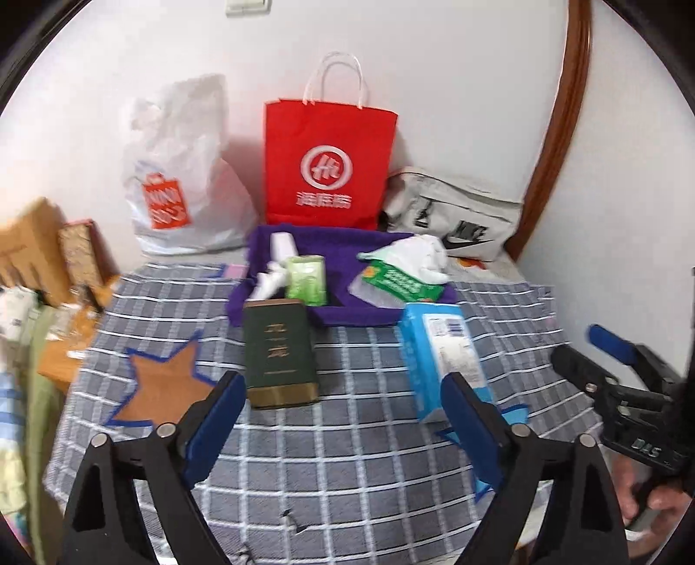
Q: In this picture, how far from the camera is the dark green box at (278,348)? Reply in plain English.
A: Estimated at 27.7 centimetres.
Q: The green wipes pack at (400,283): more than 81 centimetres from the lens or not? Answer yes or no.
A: No.
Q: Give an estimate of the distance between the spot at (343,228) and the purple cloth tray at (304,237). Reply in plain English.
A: About 7.7 centimetres, straight-line.
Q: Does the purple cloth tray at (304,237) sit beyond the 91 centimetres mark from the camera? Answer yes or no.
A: No.
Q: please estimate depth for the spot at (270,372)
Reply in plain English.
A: About 25.5 centimetres.
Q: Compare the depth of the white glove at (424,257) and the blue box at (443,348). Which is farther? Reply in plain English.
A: It would be the white glove.
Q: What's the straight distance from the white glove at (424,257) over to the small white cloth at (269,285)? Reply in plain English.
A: Roughly 24.3 centimetres.
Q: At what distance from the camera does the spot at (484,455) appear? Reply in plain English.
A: Close to 6.7 centimetres.
